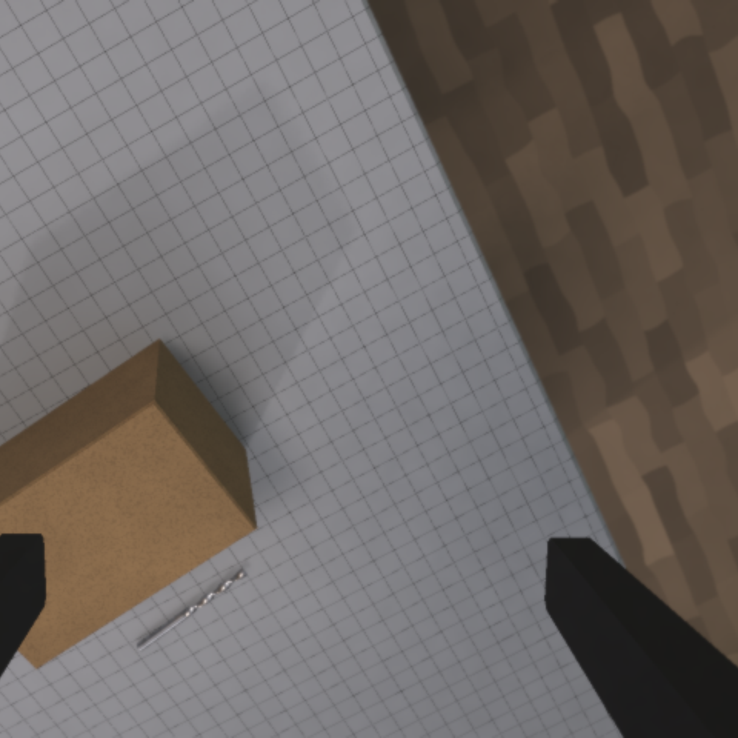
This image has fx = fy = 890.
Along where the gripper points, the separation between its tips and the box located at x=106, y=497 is 10.8cm.
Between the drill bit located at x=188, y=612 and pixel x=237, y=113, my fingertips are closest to pixel x=237, y=113.
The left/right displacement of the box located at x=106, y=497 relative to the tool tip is 5.9cm left.
